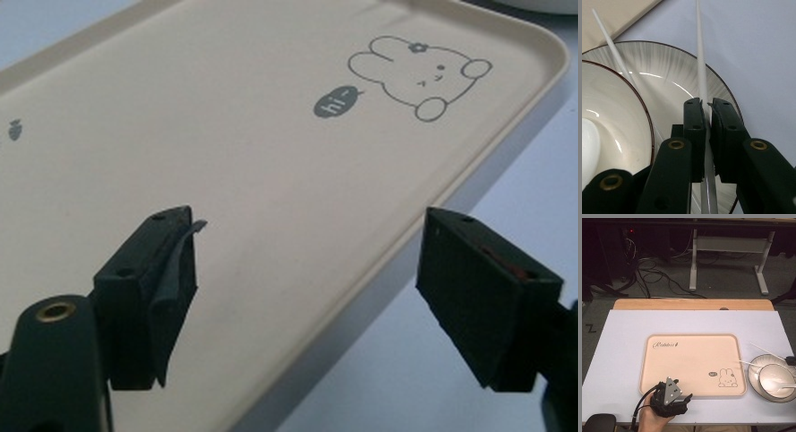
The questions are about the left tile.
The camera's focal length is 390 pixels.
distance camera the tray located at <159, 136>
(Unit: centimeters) 25.1 centimeters
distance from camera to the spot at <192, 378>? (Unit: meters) 0.170 meters
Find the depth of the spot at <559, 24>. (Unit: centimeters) 30.1 centimeters
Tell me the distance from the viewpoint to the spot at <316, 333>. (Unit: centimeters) 18.1 centimeters
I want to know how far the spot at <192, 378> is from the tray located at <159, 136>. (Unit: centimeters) 15.4 centimeters
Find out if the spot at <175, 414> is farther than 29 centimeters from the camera no
